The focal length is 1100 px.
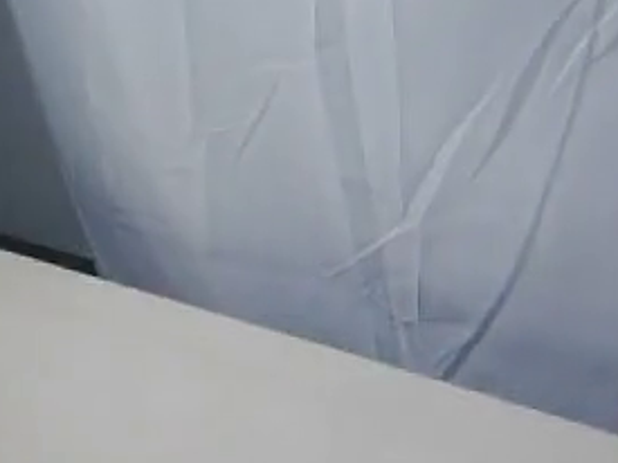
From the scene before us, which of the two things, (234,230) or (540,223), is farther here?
(234,230)

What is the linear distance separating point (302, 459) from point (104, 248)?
1.113 ft

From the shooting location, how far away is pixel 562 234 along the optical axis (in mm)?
643

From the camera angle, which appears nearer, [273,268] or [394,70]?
[394,70]

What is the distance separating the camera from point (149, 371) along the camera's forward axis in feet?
2.177

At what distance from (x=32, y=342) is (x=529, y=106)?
33.7 centimetres

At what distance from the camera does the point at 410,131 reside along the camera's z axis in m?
0.668

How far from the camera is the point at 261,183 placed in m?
0.743

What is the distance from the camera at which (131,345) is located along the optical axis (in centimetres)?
69.4

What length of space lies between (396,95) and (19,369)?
28.1 cm

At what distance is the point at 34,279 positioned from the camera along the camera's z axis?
0.781 m

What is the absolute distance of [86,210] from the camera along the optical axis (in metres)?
0.863

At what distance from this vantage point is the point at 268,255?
765 mm

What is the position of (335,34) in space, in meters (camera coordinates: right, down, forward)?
(0.017, -0.119, 0.669)

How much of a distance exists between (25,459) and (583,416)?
325 millimetres

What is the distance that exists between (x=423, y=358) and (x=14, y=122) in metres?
0.410

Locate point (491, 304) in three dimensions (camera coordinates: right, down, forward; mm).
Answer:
(109, 43, 685)

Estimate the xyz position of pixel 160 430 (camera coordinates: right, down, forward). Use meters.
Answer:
(-0.081, 0.109, 0.611)

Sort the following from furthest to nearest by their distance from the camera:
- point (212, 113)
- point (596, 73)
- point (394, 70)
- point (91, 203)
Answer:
1. point (91, 203)
2. point (212, 113)
3. point (394, 70)
4. point (596, 73)

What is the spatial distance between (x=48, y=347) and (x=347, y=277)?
0.650 feet

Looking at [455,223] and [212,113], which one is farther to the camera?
[212,113]

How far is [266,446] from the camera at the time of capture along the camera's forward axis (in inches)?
23.55

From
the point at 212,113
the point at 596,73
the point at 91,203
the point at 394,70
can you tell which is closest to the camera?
the point at 596,73
